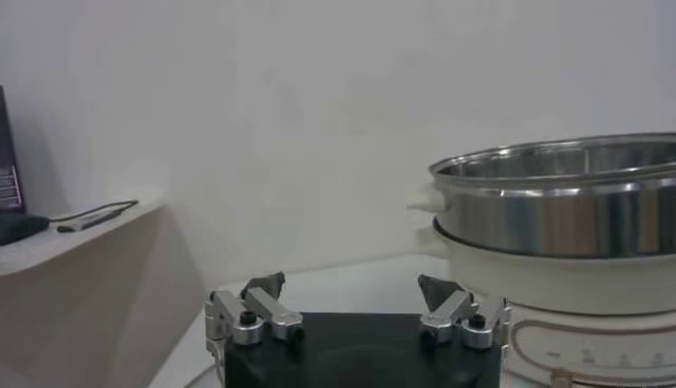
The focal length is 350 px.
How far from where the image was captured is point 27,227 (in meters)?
0.504

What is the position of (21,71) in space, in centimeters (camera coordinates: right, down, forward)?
(-61.4, -24.0, 66.5)

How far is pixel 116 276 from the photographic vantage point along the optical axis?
755 mm

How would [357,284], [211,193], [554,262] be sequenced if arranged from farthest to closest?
[211,193]
[357,284]
[554,262]

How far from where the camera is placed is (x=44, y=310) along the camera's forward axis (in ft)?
2.522

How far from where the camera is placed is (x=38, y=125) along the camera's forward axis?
68.6 cm

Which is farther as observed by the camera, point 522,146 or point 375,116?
point 375,116

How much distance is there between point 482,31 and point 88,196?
0.857m

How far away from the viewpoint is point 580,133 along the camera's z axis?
69.0 centimetres

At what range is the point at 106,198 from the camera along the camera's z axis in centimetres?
71.8

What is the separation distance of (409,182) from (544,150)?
262mm

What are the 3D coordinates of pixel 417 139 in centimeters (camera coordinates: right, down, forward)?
(15.6, -11.1, 69.4)

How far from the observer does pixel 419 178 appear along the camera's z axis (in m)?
0.710

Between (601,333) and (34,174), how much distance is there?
963 mm

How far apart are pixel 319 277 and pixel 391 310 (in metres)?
0.191

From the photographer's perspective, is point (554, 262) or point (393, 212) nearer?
point (554, 262)

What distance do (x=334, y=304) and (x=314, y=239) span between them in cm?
18.0

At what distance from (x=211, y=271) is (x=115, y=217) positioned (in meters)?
0.255

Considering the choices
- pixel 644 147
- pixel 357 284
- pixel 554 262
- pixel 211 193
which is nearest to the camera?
pixel 554 262

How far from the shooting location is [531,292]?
32.9cm

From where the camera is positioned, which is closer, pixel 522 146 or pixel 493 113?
pixel 522 146

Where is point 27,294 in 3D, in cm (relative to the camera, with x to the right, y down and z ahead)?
(-68.8, 21.9, 76.0)

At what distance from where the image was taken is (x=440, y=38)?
2.153 ft
